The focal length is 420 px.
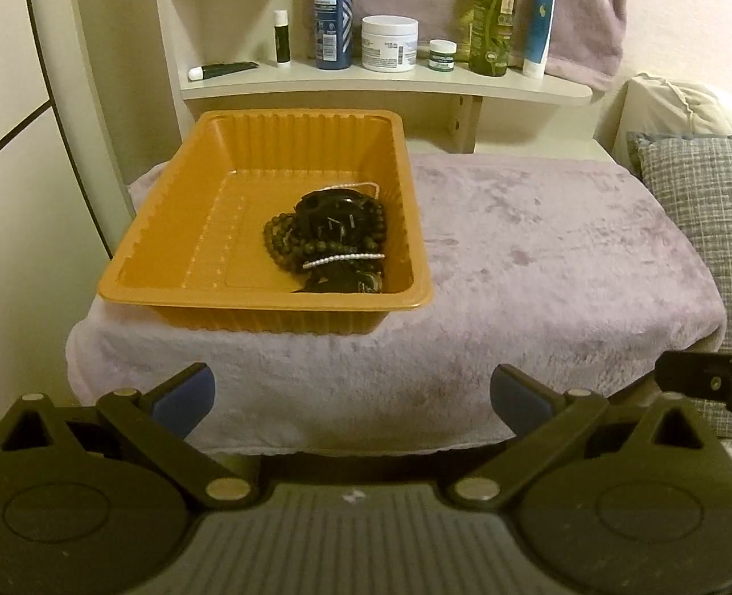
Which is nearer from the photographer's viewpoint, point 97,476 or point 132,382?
point 97,476

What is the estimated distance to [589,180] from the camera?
45.5cm

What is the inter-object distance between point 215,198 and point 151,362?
0.177 m

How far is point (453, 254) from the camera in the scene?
1.165 ft

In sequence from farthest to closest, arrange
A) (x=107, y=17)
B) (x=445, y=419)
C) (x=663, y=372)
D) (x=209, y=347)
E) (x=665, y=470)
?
(x=107, y=17)
(x=445, y=419)
(x=209, y=347)
(x=663, y=372)
(x=665, y=470)

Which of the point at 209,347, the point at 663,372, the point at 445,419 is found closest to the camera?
the point at 663,372

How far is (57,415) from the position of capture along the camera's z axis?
7.1 centimetres

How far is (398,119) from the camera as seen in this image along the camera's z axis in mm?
401

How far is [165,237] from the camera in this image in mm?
305

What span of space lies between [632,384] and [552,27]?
1.383ft

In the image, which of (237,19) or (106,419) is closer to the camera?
(106,419)

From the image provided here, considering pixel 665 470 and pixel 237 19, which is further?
pixel 237 19

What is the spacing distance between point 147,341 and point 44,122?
37.4 centimetres

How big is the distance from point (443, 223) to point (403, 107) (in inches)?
8.28

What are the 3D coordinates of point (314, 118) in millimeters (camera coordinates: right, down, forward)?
(-52, -180, 401)

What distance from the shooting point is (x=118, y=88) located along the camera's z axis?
1.502 feet

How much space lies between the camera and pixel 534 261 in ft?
1.158

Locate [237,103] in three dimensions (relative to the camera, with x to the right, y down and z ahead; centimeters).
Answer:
(-15.2, -22.9, 45.0)

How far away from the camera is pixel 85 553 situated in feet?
0.130

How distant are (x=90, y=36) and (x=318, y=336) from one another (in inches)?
19.67

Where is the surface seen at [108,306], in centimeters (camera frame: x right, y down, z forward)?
(-21.0, 1.0, 30.2)

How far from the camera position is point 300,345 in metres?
0.297

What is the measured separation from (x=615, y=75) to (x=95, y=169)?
2.449 ft
